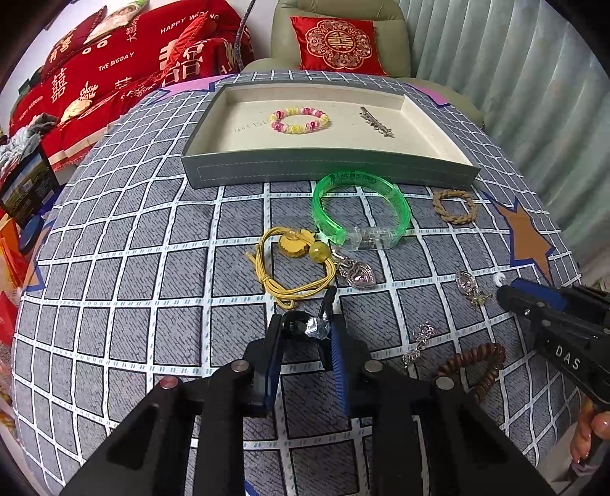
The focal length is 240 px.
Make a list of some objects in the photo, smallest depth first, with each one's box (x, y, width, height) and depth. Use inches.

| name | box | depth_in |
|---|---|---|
| brown spiral hair tie | [437, 343, 69, 61] | 4.2 |
| silver hair clip | [402, 321, 35, 48] | 5.2 |
| silver hair clip | [332, 250, 44, 40] | 5.8 |
| yellow hair tie | [246, 227, 90, 83] | 5.8 |
| silver hair clip | [456, 269, 36, 39] | 5.9 |
| green plastic bracelet | [312, 171, 99, 80] | 6.0 |
| tan braided hair tie | [432, 190, 45, 35] | 7.7 |
| pink yellow beaded bracelet | [269, 107, 60, 27] | 9.4 |
| gray box tray | [182, 81, 298, 108] | 9.9 |
| silver hair clip | [360, 106, 34, 32] | 11.1 |

